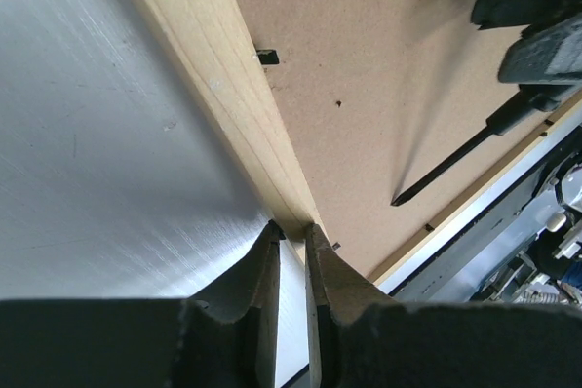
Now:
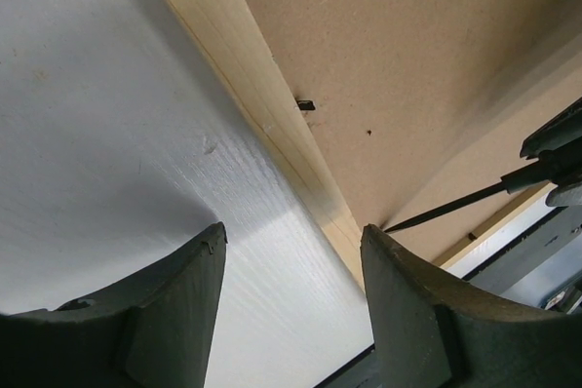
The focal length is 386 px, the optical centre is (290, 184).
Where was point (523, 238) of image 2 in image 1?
[474, 222]
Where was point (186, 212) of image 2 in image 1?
[138, 206]
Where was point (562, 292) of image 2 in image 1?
[497, 272]
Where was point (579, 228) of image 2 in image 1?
[520, 210]
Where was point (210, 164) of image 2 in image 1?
[169, 143]
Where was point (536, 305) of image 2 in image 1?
[476, 286]
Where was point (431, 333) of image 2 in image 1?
on the gripper
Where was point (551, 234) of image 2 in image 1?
[497, 217]
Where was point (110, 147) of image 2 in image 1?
[30, 117]
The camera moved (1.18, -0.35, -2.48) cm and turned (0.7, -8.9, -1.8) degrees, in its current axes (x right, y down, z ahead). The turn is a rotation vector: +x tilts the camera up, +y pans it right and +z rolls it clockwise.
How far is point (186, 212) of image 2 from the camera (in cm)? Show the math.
In image 1: (138, 206)
Lens distortion: small
Corrected for the turn = (138, 206) rotated by (-0.7, 8.9, 1.8) degrees = (203, 206)
Disparity in x = 203 - 186 = 17 px
Pixels from centre = 203 - 290 = -87 px
Depth = (focal length × move right - pixels from centre × move ahead) / disparity = (386 × 1.18 - (-87) × (-2.48)) / 17 = (455.48 - 215.76) / 17 = 239.72 / 17 = 14.1 cm
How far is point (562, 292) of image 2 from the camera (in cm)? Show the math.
In image 1: (497, 272)
Lens distortion: too large to triangulate
Depth ≈ 76.9 cm
